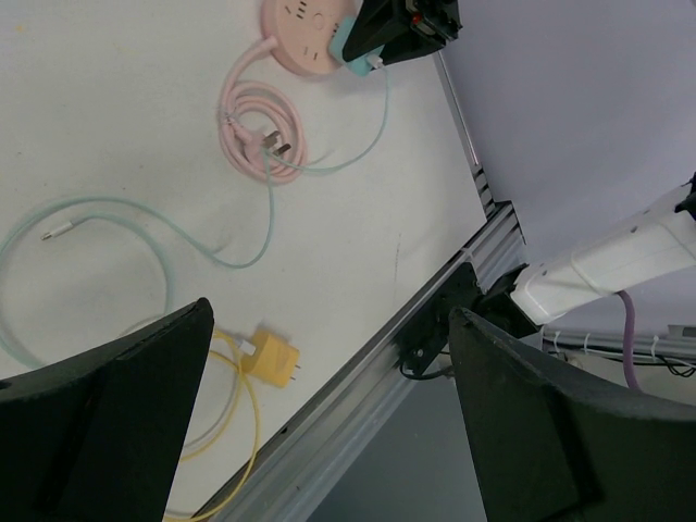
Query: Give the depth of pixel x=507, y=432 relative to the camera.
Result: Around 3.7 in.
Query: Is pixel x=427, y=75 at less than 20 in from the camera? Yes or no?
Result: No.
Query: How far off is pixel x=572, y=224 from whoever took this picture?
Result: Close to 28.5 in.
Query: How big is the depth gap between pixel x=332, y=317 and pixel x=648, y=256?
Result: Something like 4.1 in.
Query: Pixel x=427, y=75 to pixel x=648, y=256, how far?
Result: ~15.7 in
